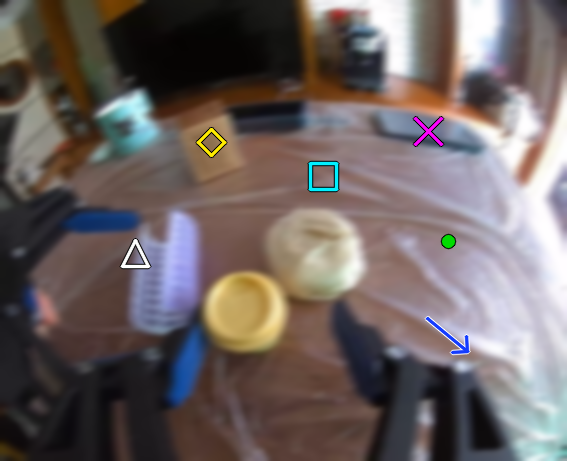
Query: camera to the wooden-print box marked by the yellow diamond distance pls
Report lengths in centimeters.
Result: 19.1 centimetres
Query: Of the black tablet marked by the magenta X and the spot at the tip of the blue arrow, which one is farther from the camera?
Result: the black tablet marked by the magenta X
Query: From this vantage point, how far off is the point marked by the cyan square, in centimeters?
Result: 20.0 centimetres
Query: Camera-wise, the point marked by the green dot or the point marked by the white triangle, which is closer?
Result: the point marked by the green dot
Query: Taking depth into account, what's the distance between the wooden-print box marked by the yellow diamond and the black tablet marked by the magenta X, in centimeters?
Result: 24.0 centimetres
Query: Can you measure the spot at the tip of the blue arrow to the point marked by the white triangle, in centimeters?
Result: 25.0 centimetres
